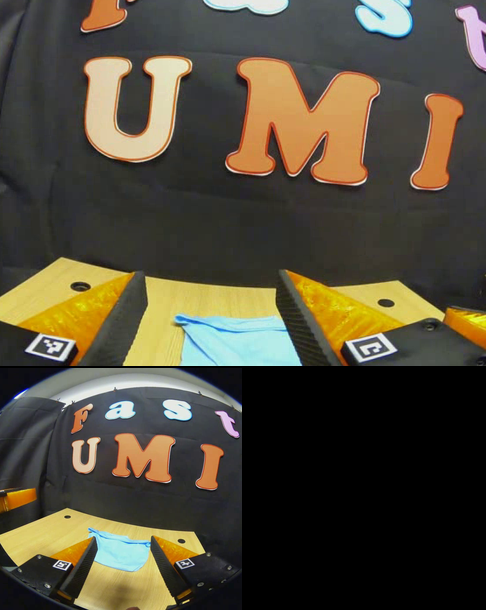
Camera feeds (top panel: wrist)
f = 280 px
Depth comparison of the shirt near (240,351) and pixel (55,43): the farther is pixel (55,43).
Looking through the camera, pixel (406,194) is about 29.2 in away.
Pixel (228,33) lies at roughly 24.7 in from the camera.
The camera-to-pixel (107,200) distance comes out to 28.5 in.
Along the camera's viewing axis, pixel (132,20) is 23.9 in out.
